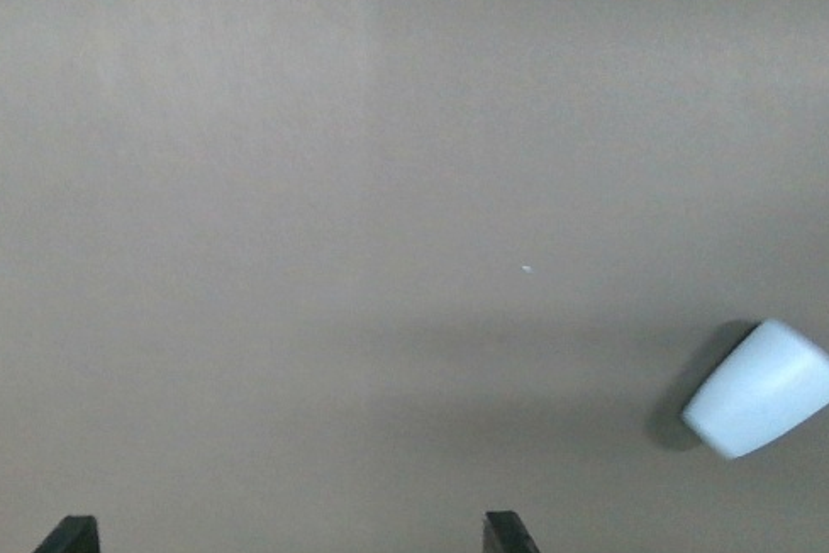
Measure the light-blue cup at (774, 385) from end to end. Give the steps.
Physical size ≈ 10.8 cm
Edge pixels: (713, 447), (814, 346)
Size in pixels = √((814 − 713)² + (447 − 346)²) = 143 px
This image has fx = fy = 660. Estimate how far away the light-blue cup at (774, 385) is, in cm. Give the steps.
Depth = focal length × physical size ÷ size in pixels = 660 × 10.8 ÷ 143 = 49.8 cm
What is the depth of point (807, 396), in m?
0.49
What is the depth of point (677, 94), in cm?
52.6
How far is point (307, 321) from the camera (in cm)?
57.4
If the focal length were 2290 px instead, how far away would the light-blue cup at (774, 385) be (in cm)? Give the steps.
Depth = focal length × physical size ÷ size in pixels = 2290 × 10.8 ÷ 143 = 173.0 cm
